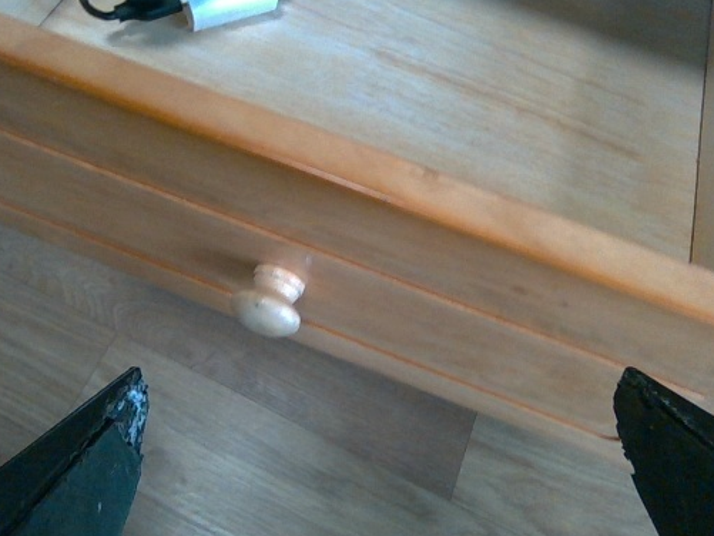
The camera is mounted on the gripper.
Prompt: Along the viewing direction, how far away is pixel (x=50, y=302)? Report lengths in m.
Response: 0.501 metres from the camera.

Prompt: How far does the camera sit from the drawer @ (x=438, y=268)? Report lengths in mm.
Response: Maybe 153 millimetres.

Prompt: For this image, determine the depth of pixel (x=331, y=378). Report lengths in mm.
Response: Depth: 508 millimetres.

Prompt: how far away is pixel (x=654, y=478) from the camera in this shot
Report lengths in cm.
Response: It's about 9.3 centimetres away.

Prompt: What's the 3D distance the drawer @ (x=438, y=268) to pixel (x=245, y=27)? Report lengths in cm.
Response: Somewhere around 19.5 centimetres.

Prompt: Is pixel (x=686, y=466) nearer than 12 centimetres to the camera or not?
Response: yes

